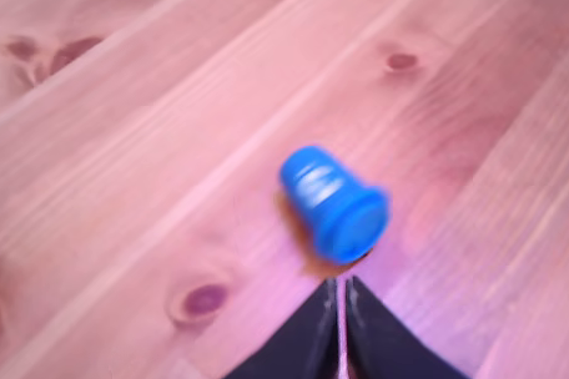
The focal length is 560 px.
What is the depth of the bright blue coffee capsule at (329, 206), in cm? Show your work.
True span ≈ 4.8 cm
Opposite edges: (281, 173), (377, 240)
Apparent span = √((377 - 281)² + (240 - 173)²) = 117 px
Distance from the camera = focal length × true span / apparent span = 560 × 4.8 / 117 = 23.0 cm
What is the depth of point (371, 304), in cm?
11.1
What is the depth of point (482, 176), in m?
0.262
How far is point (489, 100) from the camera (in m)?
0.286
